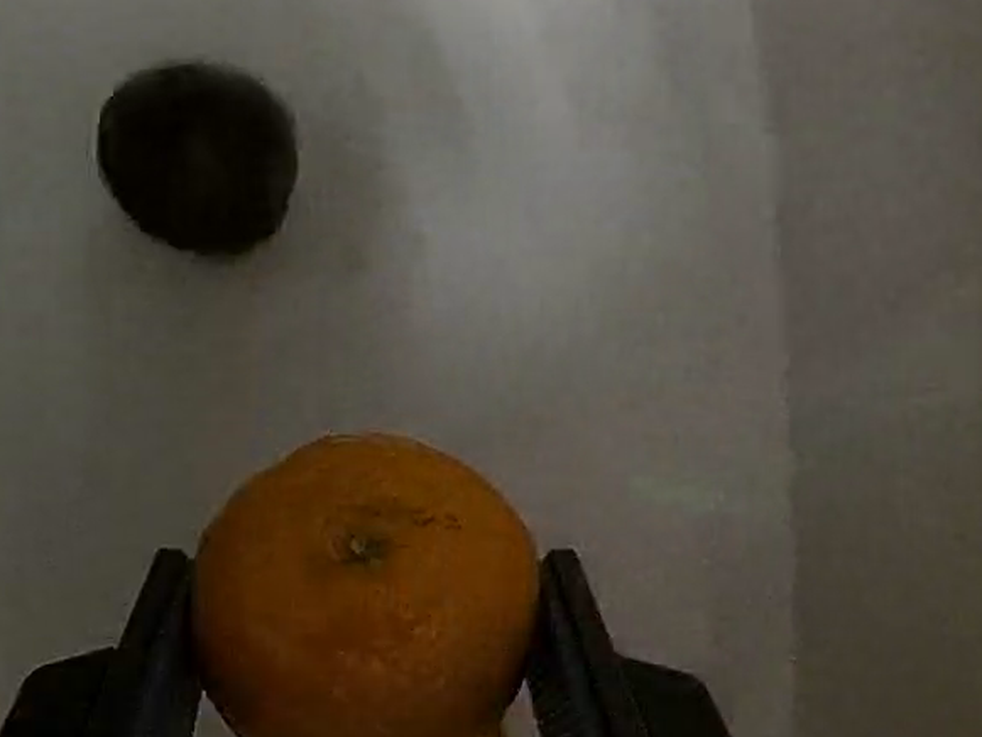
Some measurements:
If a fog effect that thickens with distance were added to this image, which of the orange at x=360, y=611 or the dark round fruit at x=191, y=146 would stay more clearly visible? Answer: The orange.
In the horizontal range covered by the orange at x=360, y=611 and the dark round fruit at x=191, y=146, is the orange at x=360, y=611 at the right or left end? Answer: Right.
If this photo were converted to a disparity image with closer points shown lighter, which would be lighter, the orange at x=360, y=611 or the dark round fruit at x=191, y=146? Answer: The orange.
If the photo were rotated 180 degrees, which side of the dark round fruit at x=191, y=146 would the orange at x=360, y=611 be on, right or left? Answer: Left.
